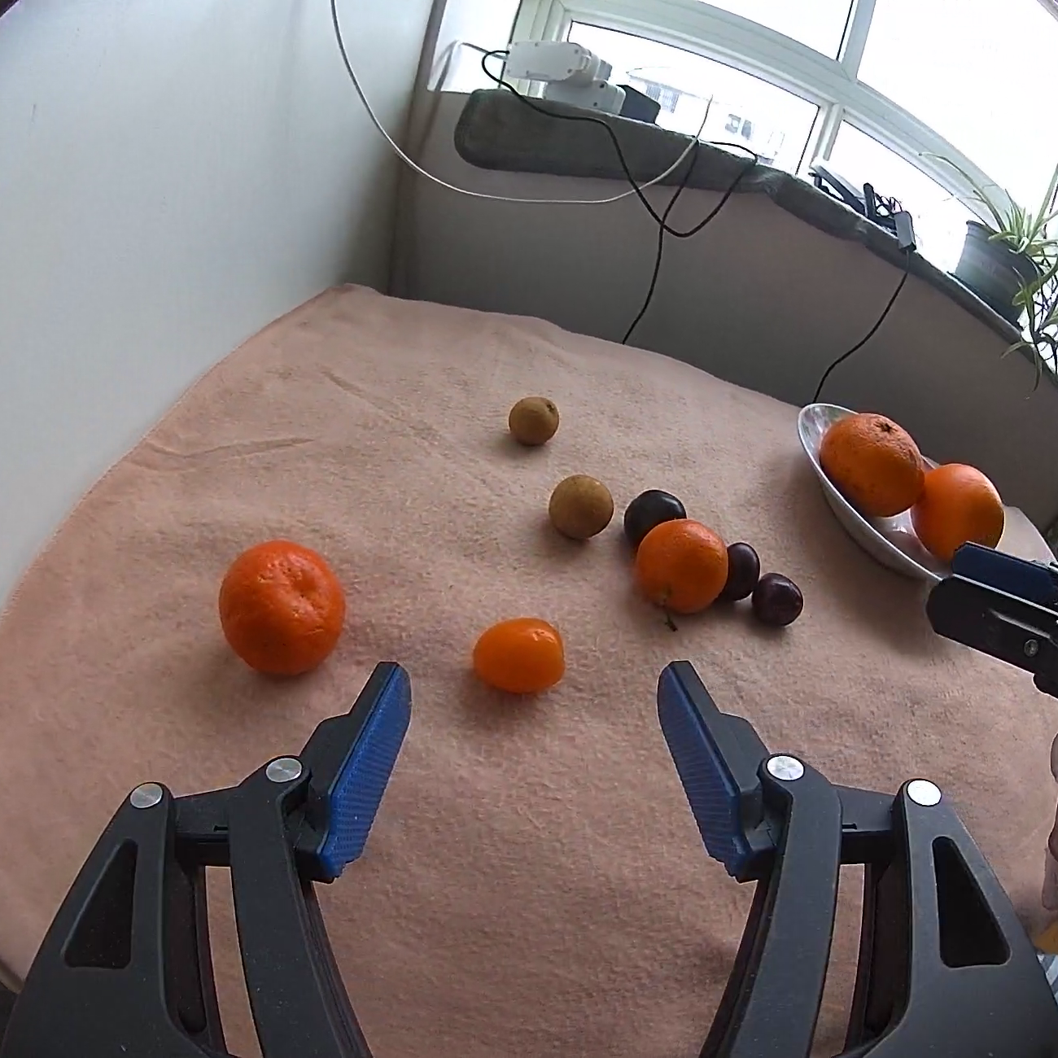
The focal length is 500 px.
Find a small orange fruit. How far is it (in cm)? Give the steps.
Position in the image: (514, 655)
Opposite edges: (473, 655), (563, 655)
Span in pixels = 563 − 473 = 90 px
True span ≈ 2.7 cm
Depth = focal length × true span / span in pixels = 500 × 2.7 / 90 = 15.0 cm
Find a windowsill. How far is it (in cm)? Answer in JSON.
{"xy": [501, 133], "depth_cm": 35.8}
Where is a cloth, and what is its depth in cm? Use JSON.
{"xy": [533, 898], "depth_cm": 11.0}
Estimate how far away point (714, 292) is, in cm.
44.3
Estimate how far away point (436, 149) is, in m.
0.38
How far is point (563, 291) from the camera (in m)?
0.47
